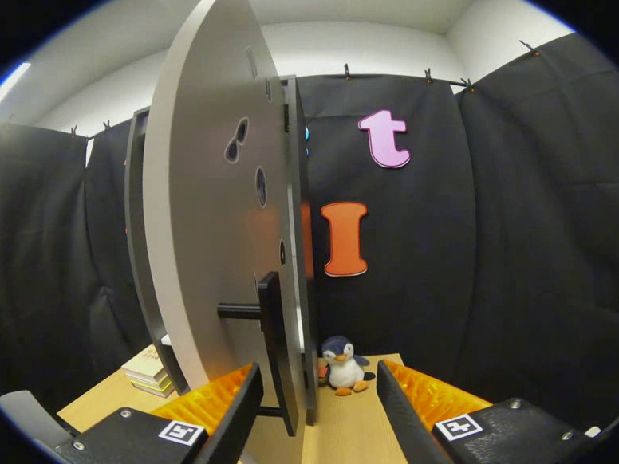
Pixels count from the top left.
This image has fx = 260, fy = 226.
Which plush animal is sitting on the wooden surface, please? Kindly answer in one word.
Penguin
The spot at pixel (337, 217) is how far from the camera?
Depth: 39 inches.
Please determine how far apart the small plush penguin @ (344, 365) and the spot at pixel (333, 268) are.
Roughly 17 inches.
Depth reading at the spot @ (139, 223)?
It's roughly 21 inches from the lens.
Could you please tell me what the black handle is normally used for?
Pulling the door open or closed
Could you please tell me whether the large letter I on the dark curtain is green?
No, the letter I is orange.
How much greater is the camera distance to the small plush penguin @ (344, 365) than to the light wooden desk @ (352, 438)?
Estimated 10 inches.
